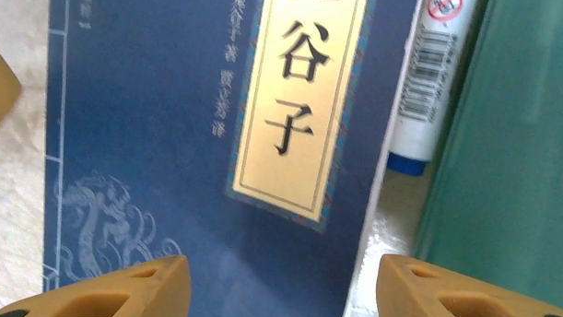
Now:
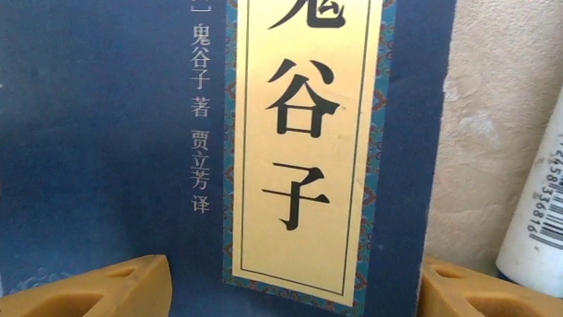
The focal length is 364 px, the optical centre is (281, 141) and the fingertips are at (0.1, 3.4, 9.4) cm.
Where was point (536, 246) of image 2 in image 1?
[401, 120]
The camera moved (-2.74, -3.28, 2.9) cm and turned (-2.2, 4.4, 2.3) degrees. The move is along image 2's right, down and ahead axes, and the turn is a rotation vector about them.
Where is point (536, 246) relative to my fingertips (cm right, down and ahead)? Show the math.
Match in image 1: (401, 120)
Lens distortion: small
Corrected for the turn = (401, 120) rotated by (2.2, -4.4, -2.3) degrees = (370, 102)
Parallax in x = 370 − 536 = -166 px
Pixels from centre = 370 − 281 = 89 px
Depth = (focal length × move right − pixels from centre × move ahead) ÷ parallax = (364 × (-2.74) − 89 × 2.9) ÷ (-166) = (-997.36 − 258.1) ÷ (-166) = -1255.46 ÷ (-166) = 7.6 cm
Right of the camera = (x − centre x) × depth ÷ focal length = (536 − 281) × 7.6 ÷ 364 = 5.3 cm
Down from the camera = (y − centre y) × depth ÷ focal length = (246 − 141) × 7.6 ÷ 364 = 2.2 cm
Offset = (right, down, depth) − fingertips = (5.3, 2.2, 7.6) − (0.1, 3.4, 9.4) = (5.2, -1.2, -1.8) cm
Would the fingertips close on that exact spot? no
